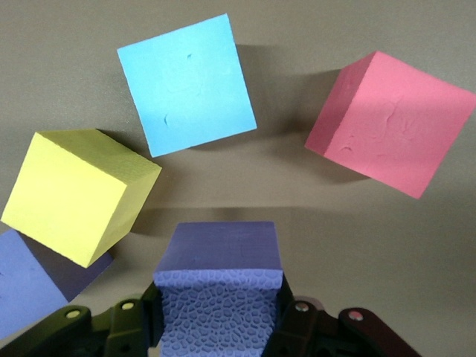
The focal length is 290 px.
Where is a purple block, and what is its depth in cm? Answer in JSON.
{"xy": [219, 271], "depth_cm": 12.9}
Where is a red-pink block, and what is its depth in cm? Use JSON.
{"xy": [390, 120], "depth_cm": 15.1}
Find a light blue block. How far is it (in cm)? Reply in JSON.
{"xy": [184, 74], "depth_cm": 15.1}
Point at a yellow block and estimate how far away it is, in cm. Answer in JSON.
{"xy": [83, 186], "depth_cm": 16.4}
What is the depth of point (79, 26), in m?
0.204
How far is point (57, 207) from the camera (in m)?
0.168
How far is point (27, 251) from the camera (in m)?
0.178
